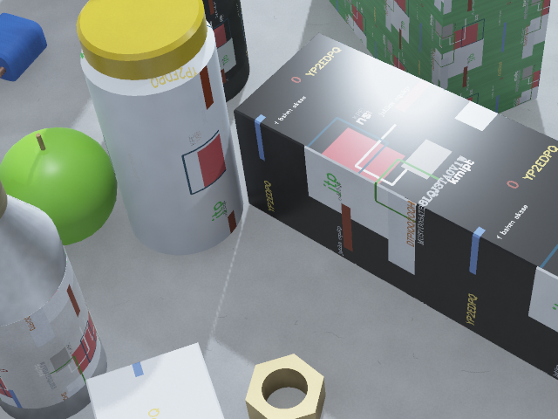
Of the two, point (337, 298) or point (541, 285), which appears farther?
point (337, 298)

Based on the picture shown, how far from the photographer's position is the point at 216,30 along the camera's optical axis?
57.6cm

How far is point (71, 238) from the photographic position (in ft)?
1.753

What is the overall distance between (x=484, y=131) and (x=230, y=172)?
0.410 feet

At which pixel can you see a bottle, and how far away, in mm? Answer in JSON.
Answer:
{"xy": [10, 292], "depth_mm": 416}

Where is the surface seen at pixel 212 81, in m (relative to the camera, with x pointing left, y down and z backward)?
(0.030, -0.058, -0.471)

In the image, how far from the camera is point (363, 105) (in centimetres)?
50.4

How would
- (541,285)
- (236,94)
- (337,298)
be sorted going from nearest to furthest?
(541,285) < (337,298) < (236,94)

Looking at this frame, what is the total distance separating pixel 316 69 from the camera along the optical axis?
0.523 meters

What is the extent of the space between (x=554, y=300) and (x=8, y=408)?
0.252 metres

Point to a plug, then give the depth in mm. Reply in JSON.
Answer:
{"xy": [6, 49], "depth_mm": 630}

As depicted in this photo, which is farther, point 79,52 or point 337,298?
point 79,52

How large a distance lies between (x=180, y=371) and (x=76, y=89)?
25.6 cm

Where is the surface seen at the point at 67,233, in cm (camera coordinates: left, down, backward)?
(10.7, 1.2, -52.9)

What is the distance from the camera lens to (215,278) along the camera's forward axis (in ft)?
1.755

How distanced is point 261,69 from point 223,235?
13.6 cm

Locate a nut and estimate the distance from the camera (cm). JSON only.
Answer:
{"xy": [282, 378], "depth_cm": 48.4}

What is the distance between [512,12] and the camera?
53.7 centimetres

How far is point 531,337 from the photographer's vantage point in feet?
1.547

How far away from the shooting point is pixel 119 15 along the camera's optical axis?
0.457 m

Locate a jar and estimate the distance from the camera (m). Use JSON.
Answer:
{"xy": [163, 120], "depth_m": 0.464}
